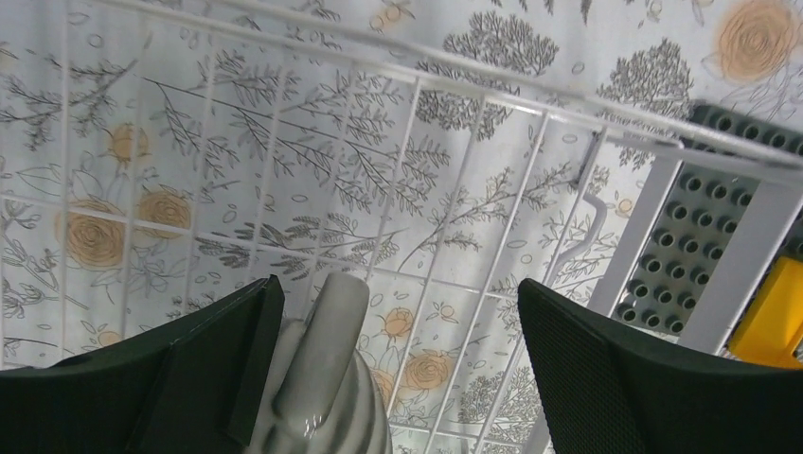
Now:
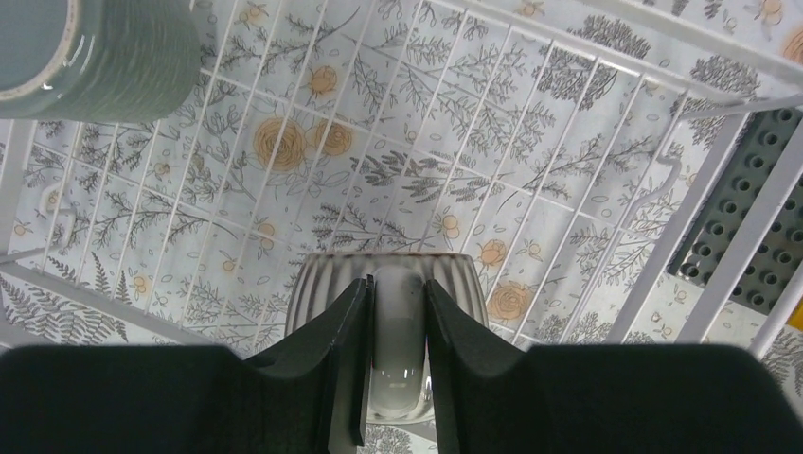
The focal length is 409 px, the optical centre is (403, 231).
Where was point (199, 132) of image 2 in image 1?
out of view
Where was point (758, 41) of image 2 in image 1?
[689, 27]
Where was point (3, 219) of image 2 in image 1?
out of view
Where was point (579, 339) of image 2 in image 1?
[512, 395]
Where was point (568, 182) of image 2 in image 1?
[476, 230]
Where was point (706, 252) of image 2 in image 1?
[642, 291]
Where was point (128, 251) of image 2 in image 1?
out of view
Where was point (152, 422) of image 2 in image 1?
on the gripper
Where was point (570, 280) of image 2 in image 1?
[493, 338]
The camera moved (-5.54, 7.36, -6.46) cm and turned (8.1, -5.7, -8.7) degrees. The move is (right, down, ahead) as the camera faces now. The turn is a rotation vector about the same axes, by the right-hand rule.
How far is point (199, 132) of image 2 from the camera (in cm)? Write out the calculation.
In image 1: out of view, so can't triangulate
Depth by eye ≈ 30.1 cm
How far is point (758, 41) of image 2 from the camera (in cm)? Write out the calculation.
In image 1: (689, 27)
Lens distortion: small
Without the rotation = (689, 27) rotated by (-8.1, 5.7, 8.7) degrees = (761, 130)
Shift in y = 130 − 41 = 89 px
Pixels from centre = 130 − 231 = -101 px
Depth = (focal length × move down − pixels from centre × move ahead) / shift = (409 × 7.36 − (-101) × (-6.46)) / 89 = (3010.24 − 652.46) / 89 = 2357.78 / 89 = 26.5 cm
